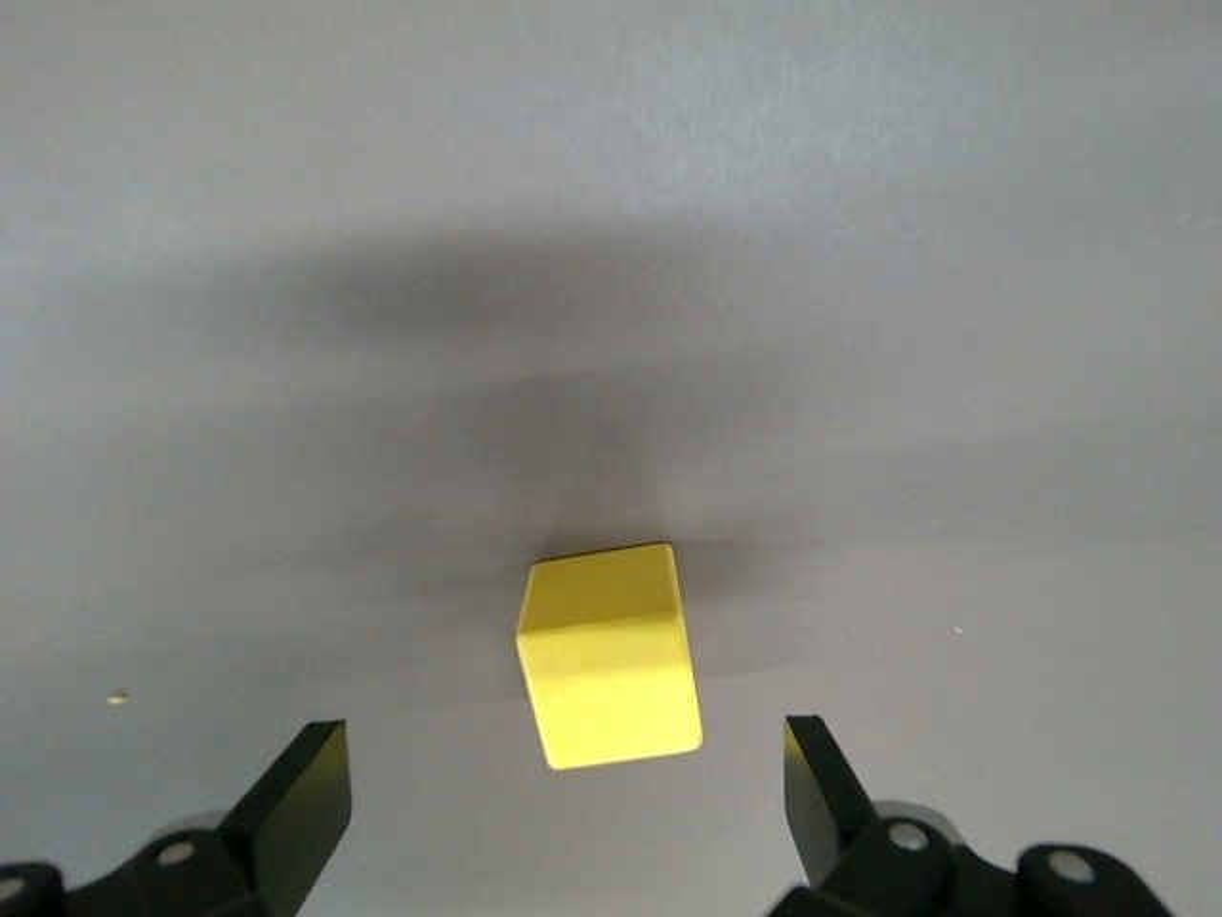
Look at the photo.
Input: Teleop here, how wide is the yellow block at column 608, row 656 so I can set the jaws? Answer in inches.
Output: 1.9 inches
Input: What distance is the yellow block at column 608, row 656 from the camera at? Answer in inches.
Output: 8.6 inches
